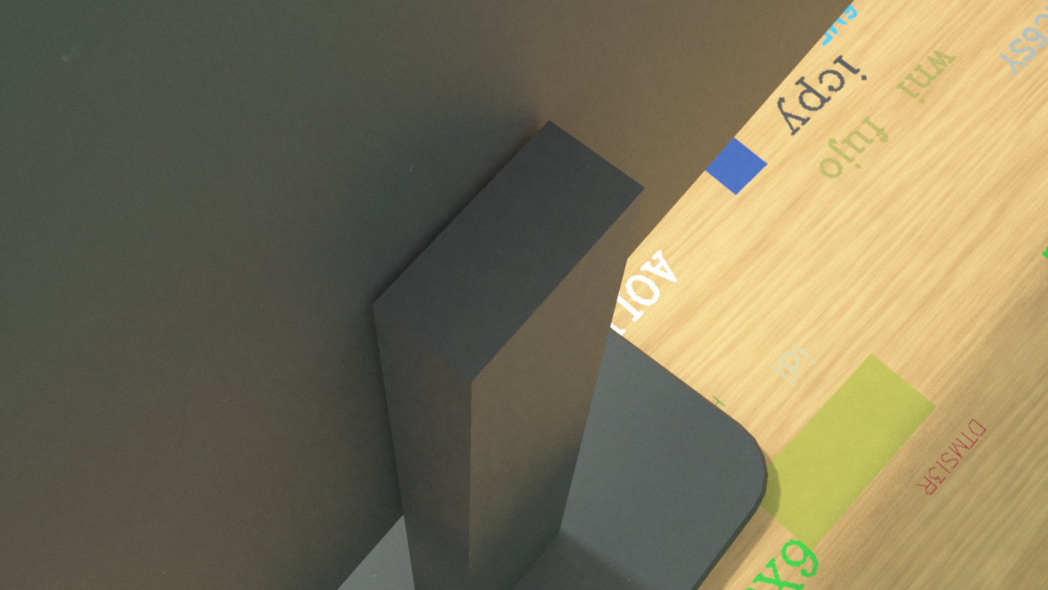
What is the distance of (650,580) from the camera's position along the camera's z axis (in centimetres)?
51.0

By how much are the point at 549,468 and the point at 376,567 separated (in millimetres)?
139

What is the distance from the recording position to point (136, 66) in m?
0.150

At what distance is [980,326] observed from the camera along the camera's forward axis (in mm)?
572

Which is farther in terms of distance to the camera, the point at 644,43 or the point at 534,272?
the point at 644,43

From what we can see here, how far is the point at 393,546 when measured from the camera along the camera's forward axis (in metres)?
0.511

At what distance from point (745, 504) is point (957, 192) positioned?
184 mm

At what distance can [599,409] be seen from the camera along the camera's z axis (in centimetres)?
53.8

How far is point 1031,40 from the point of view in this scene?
63.7 cm

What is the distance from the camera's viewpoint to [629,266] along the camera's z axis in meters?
0.577

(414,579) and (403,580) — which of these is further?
(403,580)

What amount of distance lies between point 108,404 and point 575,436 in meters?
0.220

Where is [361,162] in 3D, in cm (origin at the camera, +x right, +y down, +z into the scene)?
(-2.6, -2.1, 21.7)

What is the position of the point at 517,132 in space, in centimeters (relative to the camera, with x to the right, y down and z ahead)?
(-0.1, -3.3, 27.1)

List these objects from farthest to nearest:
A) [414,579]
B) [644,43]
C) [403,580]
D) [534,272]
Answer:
[403,580] > [414,579] > [644,43] > [534,272]

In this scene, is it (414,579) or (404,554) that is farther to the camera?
(404,554)

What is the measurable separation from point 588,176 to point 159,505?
0.105 m

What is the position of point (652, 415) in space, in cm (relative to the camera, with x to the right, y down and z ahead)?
(5.2, 4.8, 53.8)

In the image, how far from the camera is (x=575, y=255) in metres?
0.264

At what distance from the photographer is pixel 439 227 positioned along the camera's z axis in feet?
0.876

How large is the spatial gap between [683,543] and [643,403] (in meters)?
0.059

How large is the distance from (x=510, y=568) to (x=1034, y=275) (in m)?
0.277

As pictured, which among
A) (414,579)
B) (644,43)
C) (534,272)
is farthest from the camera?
(414,579)
